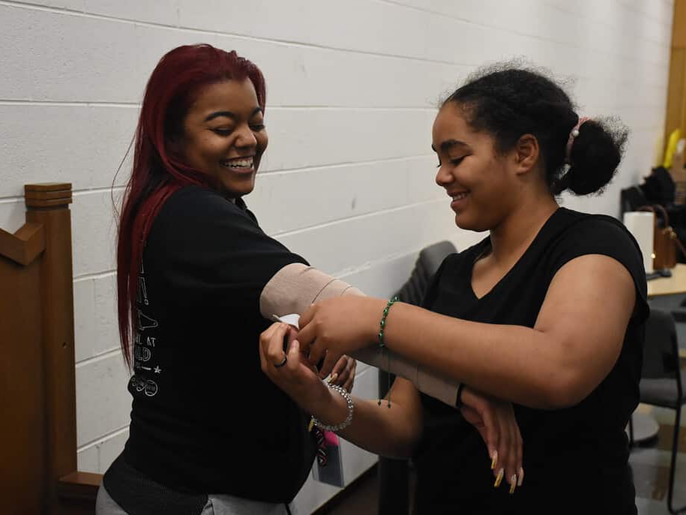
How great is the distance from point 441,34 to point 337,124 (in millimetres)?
1037

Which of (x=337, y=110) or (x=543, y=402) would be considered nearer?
(x=543, y=402)

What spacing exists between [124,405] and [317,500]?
1154 mm

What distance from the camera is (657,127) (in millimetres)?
9469

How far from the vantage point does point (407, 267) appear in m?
3.71

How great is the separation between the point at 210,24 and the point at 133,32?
1.07ft

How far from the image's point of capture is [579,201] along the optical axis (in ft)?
20.2

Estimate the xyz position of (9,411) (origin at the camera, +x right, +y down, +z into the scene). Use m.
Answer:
(-0.64, 0.29, 1.62)

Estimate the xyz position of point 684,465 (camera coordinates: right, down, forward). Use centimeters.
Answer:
(149, 90, 366)

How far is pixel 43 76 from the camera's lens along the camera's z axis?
185 centimetres

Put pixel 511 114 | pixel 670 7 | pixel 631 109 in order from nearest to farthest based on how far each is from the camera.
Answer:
pixel 511 114 → pixel 631 109 → pixel 670 7

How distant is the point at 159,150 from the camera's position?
47.9 inches

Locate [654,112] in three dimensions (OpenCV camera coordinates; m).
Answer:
(3.43, -1.59, 9.24)

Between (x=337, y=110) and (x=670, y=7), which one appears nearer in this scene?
(x=337, y=110)

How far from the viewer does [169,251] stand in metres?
1.13

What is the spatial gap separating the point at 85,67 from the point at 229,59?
0.82 metres

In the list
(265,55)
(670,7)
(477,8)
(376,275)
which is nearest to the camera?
(265,55)

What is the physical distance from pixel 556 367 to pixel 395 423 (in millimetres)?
395

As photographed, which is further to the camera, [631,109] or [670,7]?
[670,7]

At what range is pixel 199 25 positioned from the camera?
233 centimetres

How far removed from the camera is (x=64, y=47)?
190cm

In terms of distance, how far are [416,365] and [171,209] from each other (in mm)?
393

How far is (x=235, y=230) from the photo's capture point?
3.58 ft
